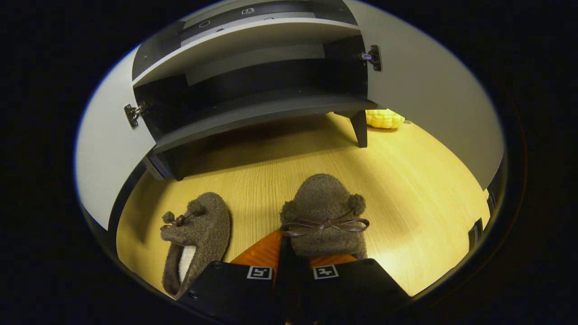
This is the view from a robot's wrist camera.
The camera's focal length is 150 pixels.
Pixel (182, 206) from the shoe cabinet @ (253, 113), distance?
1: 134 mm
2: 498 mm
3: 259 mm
3
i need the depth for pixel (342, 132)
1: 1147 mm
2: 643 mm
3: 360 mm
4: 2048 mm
3
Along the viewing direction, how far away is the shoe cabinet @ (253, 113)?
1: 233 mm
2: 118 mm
1
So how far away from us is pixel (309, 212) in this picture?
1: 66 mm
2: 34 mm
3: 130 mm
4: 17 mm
3
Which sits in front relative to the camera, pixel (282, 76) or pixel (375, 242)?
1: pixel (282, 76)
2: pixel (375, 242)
2
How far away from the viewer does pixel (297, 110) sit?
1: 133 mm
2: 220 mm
2
